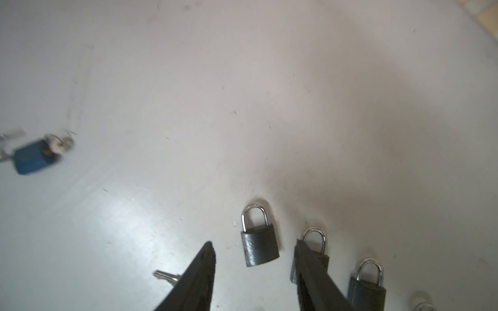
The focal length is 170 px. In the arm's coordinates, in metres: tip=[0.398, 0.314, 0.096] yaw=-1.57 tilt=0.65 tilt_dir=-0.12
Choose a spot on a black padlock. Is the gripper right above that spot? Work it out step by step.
Black padlock: at (260, 245)
Going straight down, the gripper lands at: (246, 220)
Error right in the picture ≈ 0.013 m
Error up in the picture ≈ -0.020 m
Picture right, in the arm's axes = (cos(yaw), sin(yaw)) = (cos(-1.57), sin(-1.57)) = (0.001, -1.000)
Picture up, in the arm's axes = (-sin(yaw), cos(yaw)) = (1.000, 0.001)
Move = error right × picture right + error up × picture up = 0.013 × (0.001, -1.000) + (-0.020) × (1.000, 0.001) = (-0.020, -0.013) m
Target = tip + move = (0.398, 0.314) + (-0.020, -0.013) = (0.378, 0.301) m
Length of the move = √((-0.020)² + (-0.013)²) = 0.024 m
Lined up (within 0.02 m)? 0.024 ≥ 0.02, so no
